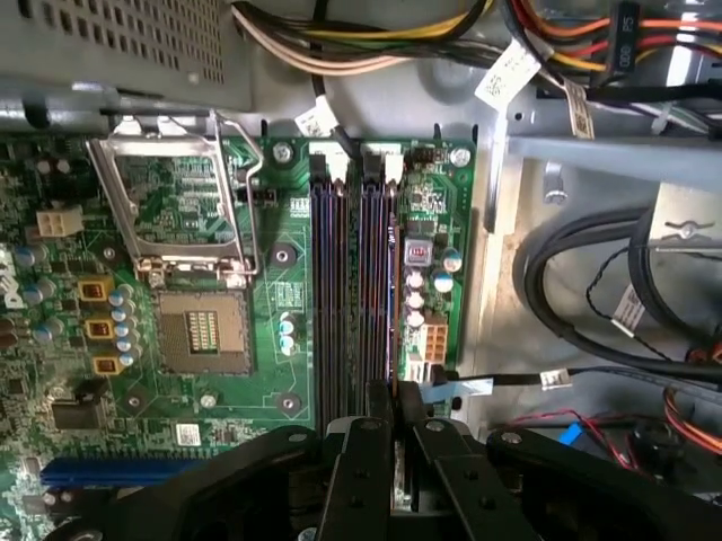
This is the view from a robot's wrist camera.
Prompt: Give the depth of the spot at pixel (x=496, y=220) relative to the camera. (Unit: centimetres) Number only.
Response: 19

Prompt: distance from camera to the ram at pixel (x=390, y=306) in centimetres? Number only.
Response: 19

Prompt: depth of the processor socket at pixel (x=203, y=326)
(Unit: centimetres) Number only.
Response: 20

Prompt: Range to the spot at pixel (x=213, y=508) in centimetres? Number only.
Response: 9

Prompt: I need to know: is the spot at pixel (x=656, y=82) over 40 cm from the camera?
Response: no

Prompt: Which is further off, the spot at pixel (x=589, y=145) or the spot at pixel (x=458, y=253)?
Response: spot at pixel (x=458, y=253)

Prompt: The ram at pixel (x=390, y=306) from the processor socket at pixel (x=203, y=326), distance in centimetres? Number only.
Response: 9

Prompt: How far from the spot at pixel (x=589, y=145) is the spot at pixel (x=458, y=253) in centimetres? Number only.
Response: 8

